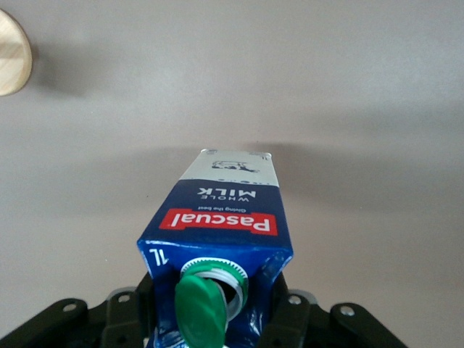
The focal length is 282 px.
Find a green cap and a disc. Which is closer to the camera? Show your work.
Green cap: pixel (200, 311), depth: about 11.4 cm
Disc: pixel (11, 54), depth: about 42.7 cm
Compare the depths: 11.4 < 42.7
Closer to the camera: green cap
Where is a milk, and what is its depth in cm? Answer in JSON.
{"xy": [222, 217], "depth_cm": 14.8}
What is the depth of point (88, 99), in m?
0.445
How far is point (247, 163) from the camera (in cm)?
25.3
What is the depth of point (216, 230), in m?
0.135
